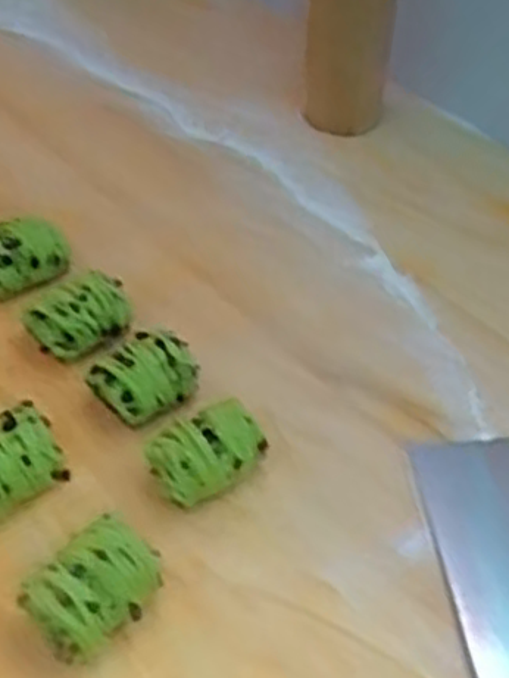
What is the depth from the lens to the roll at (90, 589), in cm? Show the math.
Edges: (41, 634), (150, 545)
Real size across the line of sight ≈ 8.2 cm
Size in pixels = √((150 − 41)² + (634 − 545)²) = 141 px
Focal length ≈ 900 px
Depth = focal length × real size ÷ size in pixels = 900 × 8.2 ÷ 141 = 52.3 cm
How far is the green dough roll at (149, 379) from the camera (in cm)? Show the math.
Edges: (98, 400), (186, 342)
Real size across the line of sight ≈ 7.4 cm
Size in pixels = √((186 − 98)² + (400 − 342)²) = 105 px
Depth = focal length × real size ÷ size in pixels = 900 × 7.4 ÷ 105 = 63.4 cm
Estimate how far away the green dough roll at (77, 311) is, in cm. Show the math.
Edges: (33, 340), (125, 289)
Real size across the line of sight ≈ 7.8 cm
Size in pixels = √((125 − 33)² + (340 − 289)²) = 105 px
Depth = focal length × real size ÷ size in pixels = 900 × 7.8 ÷ 105 = 66.9 cm
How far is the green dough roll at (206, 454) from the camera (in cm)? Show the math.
Edges: (155, 484), (257, 423)
Real size across the line of sight ≈ 7.9 cm
Size in pixels = √((257 − 155)² + (484 − 423)²) = 119 px
Depth = focal length × real size ÷ size in pixels = 900 × 7.9 ÷ 119 = 59.7 cm
